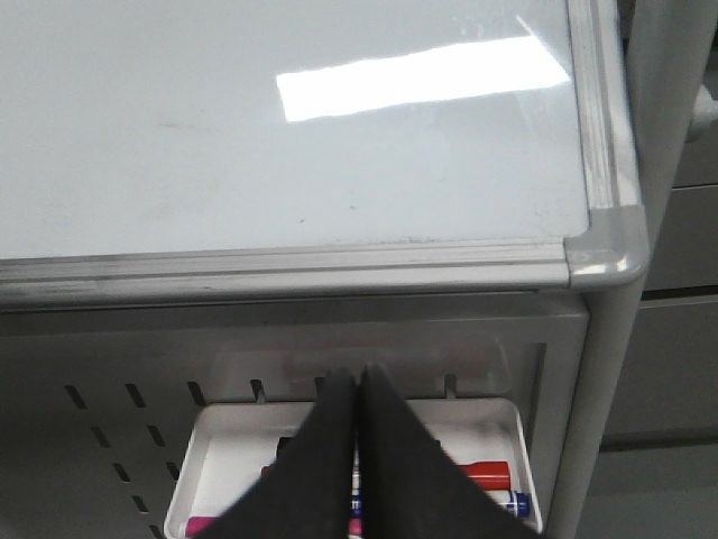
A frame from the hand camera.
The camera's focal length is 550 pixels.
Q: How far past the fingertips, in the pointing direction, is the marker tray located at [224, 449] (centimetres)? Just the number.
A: 18.5
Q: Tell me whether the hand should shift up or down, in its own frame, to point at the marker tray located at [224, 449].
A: down
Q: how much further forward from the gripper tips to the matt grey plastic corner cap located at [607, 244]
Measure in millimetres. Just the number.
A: 117
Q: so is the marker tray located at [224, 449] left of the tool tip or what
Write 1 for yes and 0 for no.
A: 1
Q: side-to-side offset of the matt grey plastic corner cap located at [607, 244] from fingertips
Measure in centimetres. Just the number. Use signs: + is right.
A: +10.2
